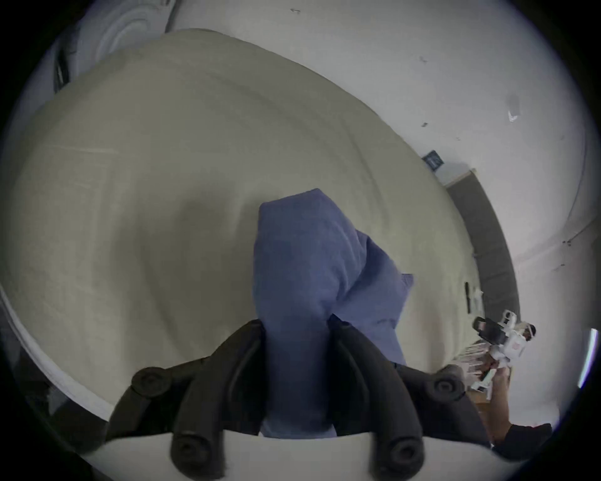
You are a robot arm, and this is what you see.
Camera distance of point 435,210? approximately 603 mm
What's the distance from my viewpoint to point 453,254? approximately 576 mm
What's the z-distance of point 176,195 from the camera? approximately 147 mm
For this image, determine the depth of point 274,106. approximately 274 mm
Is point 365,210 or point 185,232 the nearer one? point 185,232
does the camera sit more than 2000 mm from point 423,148 no
